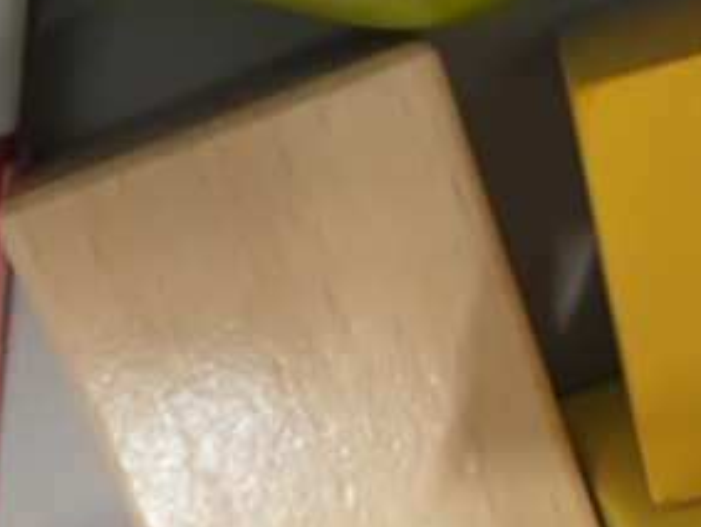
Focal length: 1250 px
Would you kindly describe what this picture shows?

A close-up of a glossy, natural wood block on a grey surface, with a yellow block to its right and parts of other colourful objects at the edges.

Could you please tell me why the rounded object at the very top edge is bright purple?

The rounded object at the top edge is actually yellow-green, not purple.

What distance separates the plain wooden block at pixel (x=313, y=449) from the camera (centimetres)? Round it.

13 cm

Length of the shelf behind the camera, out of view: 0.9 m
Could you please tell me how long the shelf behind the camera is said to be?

The shelf behind the camera is given as 0.9 m long.

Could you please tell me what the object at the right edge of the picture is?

A yellow block

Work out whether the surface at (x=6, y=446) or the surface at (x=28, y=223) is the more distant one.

the surface at (x=6, y=446)

